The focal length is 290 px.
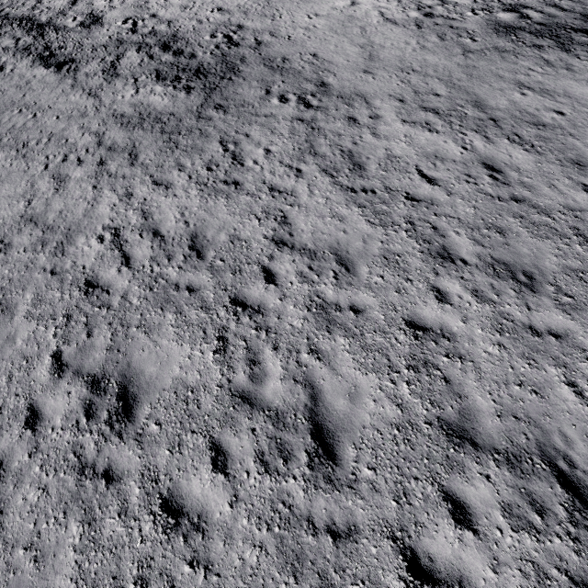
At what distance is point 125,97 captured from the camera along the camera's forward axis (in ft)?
44.1

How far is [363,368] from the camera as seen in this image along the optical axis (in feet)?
19.9

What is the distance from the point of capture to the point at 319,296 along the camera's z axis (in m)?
7.08

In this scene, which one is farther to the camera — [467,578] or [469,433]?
[469,433]

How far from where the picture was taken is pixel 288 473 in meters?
5.20

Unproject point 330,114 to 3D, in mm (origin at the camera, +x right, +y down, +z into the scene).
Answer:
(1400, -6930, 11344)

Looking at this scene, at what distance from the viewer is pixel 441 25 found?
1498 cm

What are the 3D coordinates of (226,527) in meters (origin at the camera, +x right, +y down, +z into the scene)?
(-1.12, 3.87, 4.87)

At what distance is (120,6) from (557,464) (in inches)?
1303

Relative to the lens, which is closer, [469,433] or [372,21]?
[469,433]

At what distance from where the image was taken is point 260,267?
7.68 meters

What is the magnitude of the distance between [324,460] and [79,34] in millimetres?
27471

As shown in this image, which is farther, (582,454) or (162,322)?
(162,322)

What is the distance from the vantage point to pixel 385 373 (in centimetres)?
599

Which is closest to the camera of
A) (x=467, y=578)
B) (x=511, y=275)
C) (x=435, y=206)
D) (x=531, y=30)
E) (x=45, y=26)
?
(x=467, y=578)

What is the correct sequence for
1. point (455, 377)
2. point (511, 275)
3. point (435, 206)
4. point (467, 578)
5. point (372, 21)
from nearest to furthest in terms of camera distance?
point (467, 578) → point (455, 377) → point (511, 275) → point (435, 206) → point (372, 21)

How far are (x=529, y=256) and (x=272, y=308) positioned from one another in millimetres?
6415

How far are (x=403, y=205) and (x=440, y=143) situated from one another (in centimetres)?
332

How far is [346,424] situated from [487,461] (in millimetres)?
2424

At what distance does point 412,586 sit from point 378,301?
486 centimetres

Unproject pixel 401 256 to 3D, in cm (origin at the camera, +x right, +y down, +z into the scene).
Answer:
(273, -95, 751)

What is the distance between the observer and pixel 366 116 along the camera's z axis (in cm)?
1108

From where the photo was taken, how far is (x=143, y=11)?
20125mm
